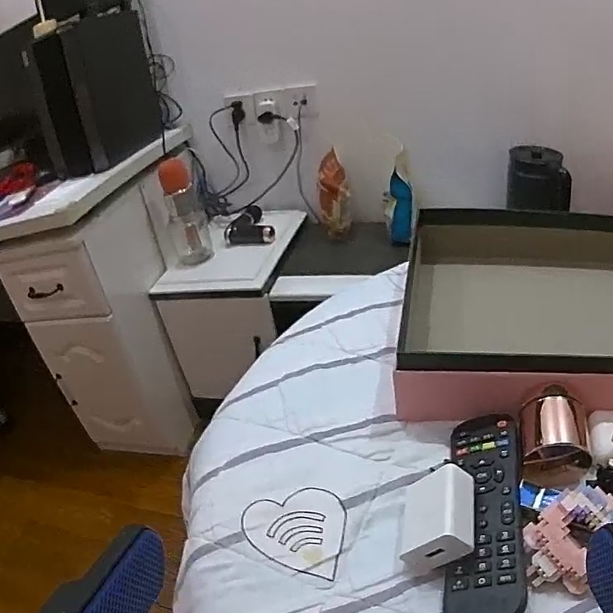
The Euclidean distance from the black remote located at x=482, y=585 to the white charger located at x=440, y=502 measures 5.1 centimeters.
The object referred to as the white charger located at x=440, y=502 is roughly 5.9 centimeters long.
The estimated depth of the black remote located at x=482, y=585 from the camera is 24.6 centimeters.
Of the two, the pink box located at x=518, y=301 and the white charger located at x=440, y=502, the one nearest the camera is the white charger.
